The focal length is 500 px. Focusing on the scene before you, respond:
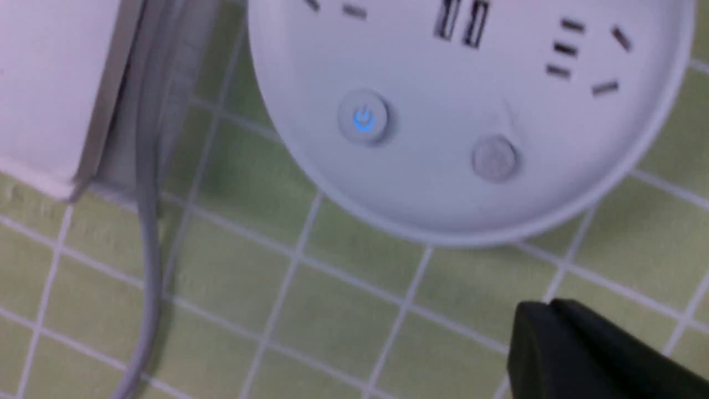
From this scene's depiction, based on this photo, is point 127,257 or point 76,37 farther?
point 127,257

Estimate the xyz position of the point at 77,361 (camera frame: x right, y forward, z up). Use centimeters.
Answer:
(-12.6, 22.2, -6.7)

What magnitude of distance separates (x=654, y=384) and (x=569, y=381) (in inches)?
0.48

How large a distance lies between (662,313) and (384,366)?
0.356ft

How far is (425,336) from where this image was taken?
20.2cm

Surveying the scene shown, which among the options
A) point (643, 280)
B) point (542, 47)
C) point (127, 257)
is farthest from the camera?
point (127, 257)

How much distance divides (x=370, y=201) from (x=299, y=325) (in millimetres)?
72

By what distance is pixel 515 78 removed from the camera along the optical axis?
0.150m

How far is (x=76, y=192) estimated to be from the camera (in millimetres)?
175

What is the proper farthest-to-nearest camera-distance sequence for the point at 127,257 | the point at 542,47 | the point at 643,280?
the point at 127,257 → the point at 643,280 → the point at 542,47

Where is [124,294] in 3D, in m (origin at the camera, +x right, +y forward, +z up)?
(-0.101, 0.213, -0.036)

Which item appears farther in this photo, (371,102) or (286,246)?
(286,246)

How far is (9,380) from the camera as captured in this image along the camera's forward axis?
22.8 cm

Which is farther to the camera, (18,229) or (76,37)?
(18,229)

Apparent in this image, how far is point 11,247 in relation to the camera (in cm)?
21.5

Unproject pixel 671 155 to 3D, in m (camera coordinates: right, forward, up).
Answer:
(0.109, 0.179, 0.019)

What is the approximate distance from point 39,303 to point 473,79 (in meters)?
0.203

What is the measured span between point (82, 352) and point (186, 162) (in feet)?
0.326

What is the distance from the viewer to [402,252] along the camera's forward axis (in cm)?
19.7

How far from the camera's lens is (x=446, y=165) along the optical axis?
0.157 metres

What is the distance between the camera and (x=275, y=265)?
20.3cm

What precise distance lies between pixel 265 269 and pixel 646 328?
0.489 ft

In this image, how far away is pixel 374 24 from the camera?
5.98 inches
